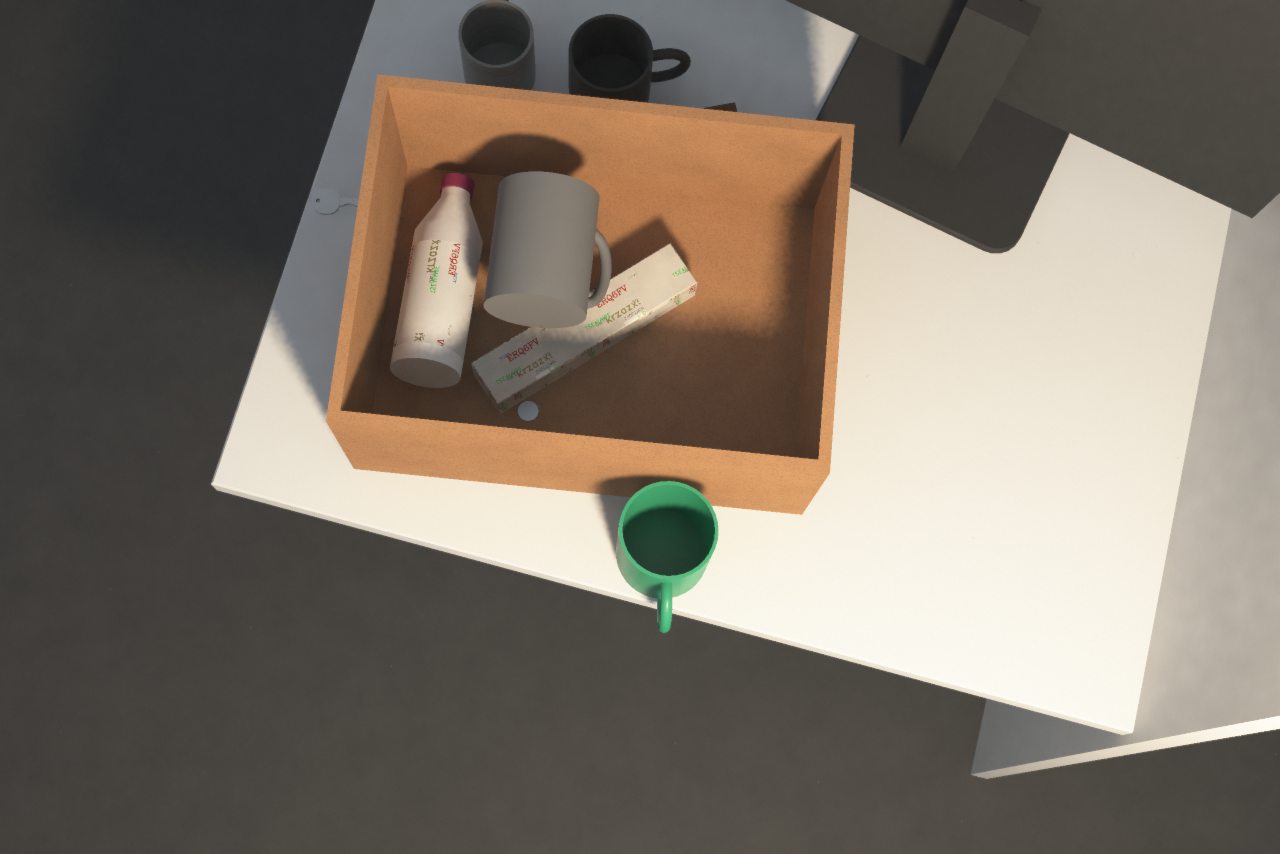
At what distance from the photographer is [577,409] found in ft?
4.913

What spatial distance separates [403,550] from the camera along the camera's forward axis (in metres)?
2.075

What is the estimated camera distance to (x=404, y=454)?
1.403 metres

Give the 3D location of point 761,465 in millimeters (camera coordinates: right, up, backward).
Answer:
(96, -30, -1319)

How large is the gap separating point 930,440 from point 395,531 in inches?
19.11

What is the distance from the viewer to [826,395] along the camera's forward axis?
133.5 cm

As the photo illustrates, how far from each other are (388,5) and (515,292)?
0.388m

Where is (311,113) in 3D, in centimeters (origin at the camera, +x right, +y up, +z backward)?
(-43.6, 41.6, -221.3)

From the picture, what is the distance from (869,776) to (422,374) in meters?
0.878

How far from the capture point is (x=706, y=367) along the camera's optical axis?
59.51 inches

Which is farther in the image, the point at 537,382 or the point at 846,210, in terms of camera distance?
the point at 537,382

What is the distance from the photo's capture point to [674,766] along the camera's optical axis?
2.022 meters

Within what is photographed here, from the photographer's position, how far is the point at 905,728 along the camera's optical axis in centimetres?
204.4

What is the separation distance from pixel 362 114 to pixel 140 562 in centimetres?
76.5

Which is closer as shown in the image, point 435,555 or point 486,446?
point 486,446

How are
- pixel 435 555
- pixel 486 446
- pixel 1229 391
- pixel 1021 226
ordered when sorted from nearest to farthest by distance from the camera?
pixel 486 446 < pixel 1229 391 < pixel 1021 226 < pixel 435 555

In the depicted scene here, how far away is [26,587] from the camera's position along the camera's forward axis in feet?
6.714
